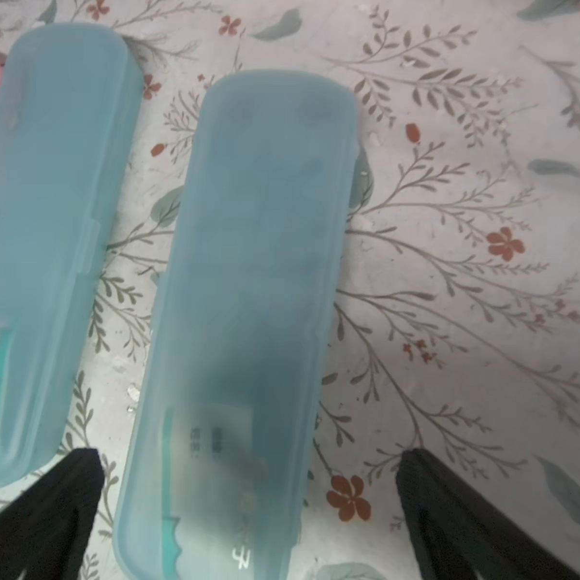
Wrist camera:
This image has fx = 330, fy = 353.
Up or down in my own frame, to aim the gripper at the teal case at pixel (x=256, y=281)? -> up
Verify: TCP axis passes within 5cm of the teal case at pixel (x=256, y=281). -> yes
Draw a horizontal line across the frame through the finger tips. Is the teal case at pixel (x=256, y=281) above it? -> yes
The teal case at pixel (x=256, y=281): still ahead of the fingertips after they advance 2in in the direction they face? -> yes
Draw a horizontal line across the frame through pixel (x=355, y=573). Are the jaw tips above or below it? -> above
